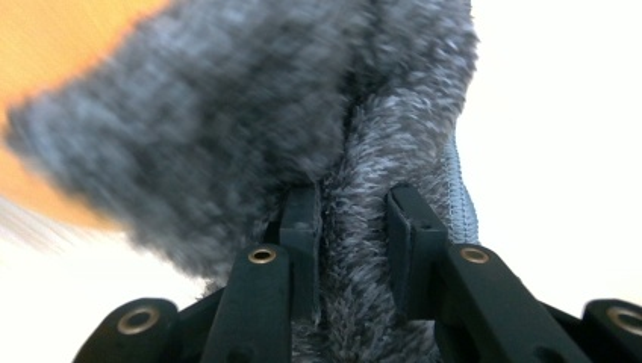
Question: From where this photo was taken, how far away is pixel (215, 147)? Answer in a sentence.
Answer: The camera depth at pixel (215, 147) is 83mm.

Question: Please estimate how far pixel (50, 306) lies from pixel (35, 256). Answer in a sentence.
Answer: Pixel (35, 256) lies at a distance from pixel (50, 306) of about 22mm.

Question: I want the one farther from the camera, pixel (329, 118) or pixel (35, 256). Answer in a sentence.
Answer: Comparing how far pixel (329, 118) and pixel (35, 256) are from the camera, the farther is pixel (35, 256).

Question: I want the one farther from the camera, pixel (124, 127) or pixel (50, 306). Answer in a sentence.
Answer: Out of pixel (124, 127) and pixel (50, 306), the one further from the camera is pixel (50, 306).

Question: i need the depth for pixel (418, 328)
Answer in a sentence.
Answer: Looking through the camera, pixel (418, 328) is about 88mm away.

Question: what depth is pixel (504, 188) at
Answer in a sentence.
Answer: The estimated depth of pixel (504, 188) from the camera is 156mm.

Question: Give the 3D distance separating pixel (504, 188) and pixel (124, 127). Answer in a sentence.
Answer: The real-world distance between pixel (504, 188) and pixel (124, 127) is approximately 157mm.

